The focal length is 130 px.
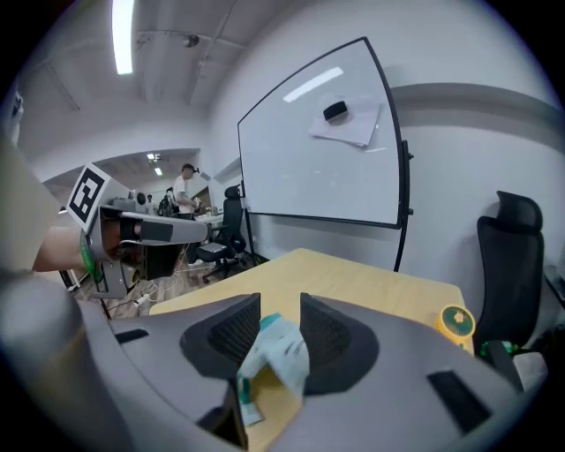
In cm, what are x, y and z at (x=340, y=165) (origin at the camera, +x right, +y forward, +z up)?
(25.8, 52.9, 28.3)

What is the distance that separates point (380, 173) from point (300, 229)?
833 millimetres

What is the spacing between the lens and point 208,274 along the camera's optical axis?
5.110ft

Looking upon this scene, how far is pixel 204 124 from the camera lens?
206.7 centimetres

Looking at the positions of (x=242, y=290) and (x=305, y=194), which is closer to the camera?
(x=242, y=290)

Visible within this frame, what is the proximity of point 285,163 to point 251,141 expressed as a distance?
0.46m

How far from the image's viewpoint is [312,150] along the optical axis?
1.987ft

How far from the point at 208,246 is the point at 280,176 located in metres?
1.24

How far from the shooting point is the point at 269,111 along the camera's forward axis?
0.72 meters

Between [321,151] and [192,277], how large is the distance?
2.13 metres

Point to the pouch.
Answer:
(277,350)

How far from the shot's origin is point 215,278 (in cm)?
158.0

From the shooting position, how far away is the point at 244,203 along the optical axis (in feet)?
3.96

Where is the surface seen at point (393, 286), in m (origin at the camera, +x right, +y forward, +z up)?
(0.288, 0.269, -0.147)

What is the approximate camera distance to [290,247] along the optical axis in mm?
1360

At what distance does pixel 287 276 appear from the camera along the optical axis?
0.39 m

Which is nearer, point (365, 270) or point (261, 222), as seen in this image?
point (365, 270)

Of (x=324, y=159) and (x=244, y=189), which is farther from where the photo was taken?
(x=244, y=189)
